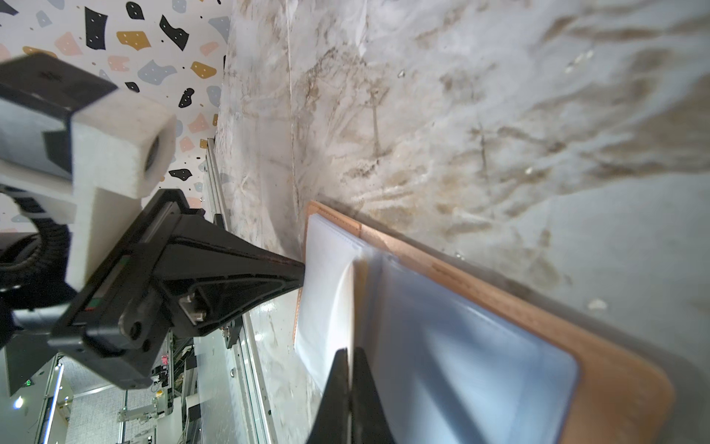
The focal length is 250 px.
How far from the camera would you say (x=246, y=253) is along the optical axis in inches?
5.87

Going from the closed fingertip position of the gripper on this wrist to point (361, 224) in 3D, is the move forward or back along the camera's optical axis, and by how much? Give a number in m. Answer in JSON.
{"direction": "forward", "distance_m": 0.037}

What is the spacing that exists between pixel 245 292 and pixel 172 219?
60mm

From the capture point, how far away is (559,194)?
0.223ft

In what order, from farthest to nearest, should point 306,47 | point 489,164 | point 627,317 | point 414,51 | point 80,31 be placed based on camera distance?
1. point 80,31
2. point 306,47
3. point 414,51
4. point 489,164
5. point 627,317

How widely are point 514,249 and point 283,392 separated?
0.727ft

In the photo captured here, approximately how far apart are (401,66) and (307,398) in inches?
8.11

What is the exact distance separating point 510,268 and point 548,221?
1.7 cm

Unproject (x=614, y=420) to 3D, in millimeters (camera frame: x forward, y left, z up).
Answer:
(58, -61, -43)

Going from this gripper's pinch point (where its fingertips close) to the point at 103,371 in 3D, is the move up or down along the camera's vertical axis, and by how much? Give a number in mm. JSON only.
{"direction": "down", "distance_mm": 18}

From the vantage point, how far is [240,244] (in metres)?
0.15

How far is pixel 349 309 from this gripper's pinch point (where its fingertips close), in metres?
0.03

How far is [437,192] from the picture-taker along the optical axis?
3.86 inches

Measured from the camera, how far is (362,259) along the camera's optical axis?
0.12 m

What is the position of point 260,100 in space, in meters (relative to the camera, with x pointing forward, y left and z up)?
(0.270, 0.097, 0.122)

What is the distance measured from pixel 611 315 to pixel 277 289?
0.15 meters

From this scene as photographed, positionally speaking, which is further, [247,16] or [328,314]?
[247,16]

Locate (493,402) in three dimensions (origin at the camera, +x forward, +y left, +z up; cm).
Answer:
(7.5, -4.3, -5.1)

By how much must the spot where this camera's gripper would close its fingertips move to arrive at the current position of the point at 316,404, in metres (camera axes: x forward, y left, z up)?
(0.077, 0.024, -0.068)

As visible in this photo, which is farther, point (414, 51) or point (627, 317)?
point (414, 51)

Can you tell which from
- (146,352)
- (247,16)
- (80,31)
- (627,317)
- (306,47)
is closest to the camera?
(627,317)

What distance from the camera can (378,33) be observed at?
0.12 m

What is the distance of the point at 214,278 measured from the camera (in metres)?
0.14

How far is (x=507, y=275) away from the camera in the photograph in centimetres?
7.8

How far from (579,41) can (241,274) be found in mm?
164

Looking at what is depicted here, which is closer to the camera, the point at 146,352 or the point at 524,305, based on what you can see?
the point at 524,305

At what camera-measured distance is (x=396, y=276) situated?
10.7 centimetres
